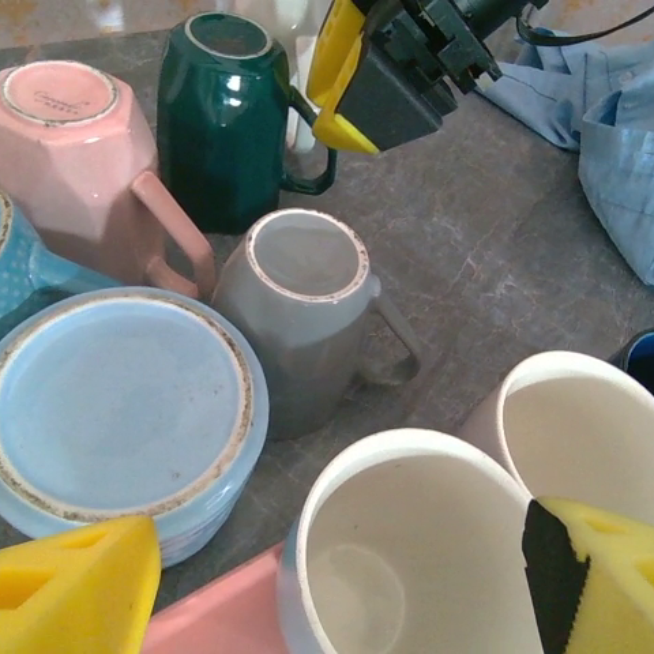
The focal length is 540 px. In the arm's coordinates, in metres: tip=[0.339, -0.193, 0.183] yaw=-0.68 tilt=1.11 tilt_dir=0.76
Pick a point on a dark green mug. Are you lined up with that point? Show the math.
Dark green mug: at (225, 91)
Spot straight below the gripper: (244, 642)
Error right in the image ≈ -0.044 m
Error up in the image ≈ 0.239 m
Image right, in the arm's axes = (cos(yaw), sin(yaw)) = (cos(-0.68), sin(-0.68)) = (0.778, -0.629)
Image up, in the arm's axes = (-sin(yaw), cos(yaw)) = (0.629, 0.778)
Move = error right × image right + error up × image up = -0.044 × (0.778, -0.629) + 0.239 × (0.629, 0.778) = (0.116, 0.214) m
Target = tip + move = (0.339, -0.193) + (0.116, 0.214) = (0.455, 0.021) m
Length of the move = √(0.116² + 0.214²) = 0.243 m
Lined up (within 0.02 m)? 0.243 ≥ 0.02, so no
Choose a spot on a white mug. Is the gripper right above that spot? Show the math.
White mug: at (574, 428)
Spot straight below the gripper: (244, 642)
Error right in the image ≈ 0.128 m
Error up in the image ≈ 0.076 m
Image right, in the arm's axes = (cos(yaw), sin(yaw)) = (cos(-0.68), sin(-0.68)) = (0.778, -0.629)
Image up, in the arm's axes = (-sin(yaw), cos(yaw)) = (0.629, 0.778)
Move = error right × image right + error up × image up = 0.128 × (0.778, -0.629) + 0.076 × (0.629, 0.778) = (0.147, -0.021) m
Target = tip + move = (0.339, -0.193) + (0.147, -0.021) = (0.486, -0.214) m
Length of the move = √(0.147² + (-0.021)²) = 0.148 m
Lined up (within 0.02 m)? 0.148 ≥ 0.02, so no
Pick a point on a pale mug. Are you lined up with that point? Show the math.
Pale mug: at (68, 142)
Spot straight below the gripper: (244, 642)
Error right in the image ≈ -0.100 m
Error up in the image ≈ 0.167 m
Image right, in the arm's axes = (cos(yaw), sin(yaw)) = (cos(-0.68), sin(-0.68)) = (0.778, -0.629)
Image up, in the arm's axes = (-sin(yaw), cos(yaw)) = (0.629, 0.778)
Move = error right × image right + error up × image up = -0.100 × (0.778, -0.629) + 0.167 × (0.629, 0.778) = (0.027, 0.193) m
Target = tip + move = (0.339, -0.193) + (0.027, 0.193) = (0.366, 0.000) m
Length of the move = √(0.027² + 0.193²) = 0.195 m
Lined up (within 0.02 m)? 0.195 ≥ 0.02, so no
